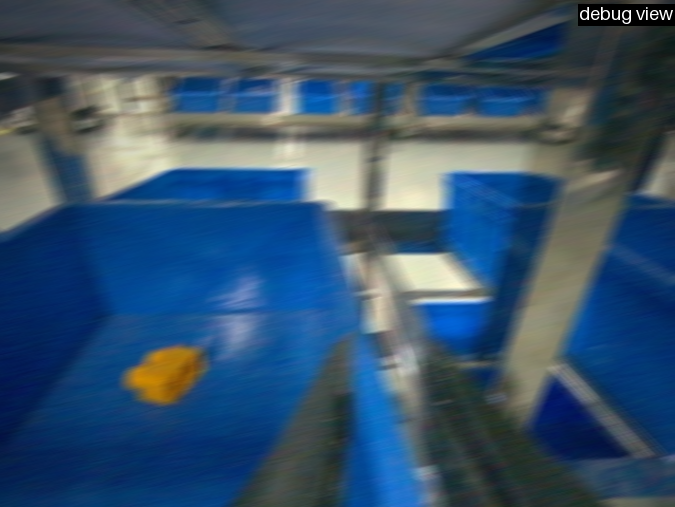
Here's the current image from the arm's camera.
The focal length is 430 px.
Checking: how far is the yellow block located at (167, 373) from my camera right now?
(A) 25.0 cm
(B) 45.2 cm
B
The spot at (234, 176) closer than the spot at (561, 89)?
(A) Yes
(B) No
B
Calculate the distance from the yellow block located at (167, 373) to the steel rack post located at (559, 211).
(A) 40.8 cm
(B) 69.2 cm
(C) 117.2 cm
A
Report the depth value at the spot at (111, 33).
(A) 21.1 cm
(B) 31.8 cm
B
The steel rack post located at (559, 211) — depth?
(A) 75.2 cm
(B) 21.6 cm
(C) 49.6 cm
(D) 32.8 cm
B
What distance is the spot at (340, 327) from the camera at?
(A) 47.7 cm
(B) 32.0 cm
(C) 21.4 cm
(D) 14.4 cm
B
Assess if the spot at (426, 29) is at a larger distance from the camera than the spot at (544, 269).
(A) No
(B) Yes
B
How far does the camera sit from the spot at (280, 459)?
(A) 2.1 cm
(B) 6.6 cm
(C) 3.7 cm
B
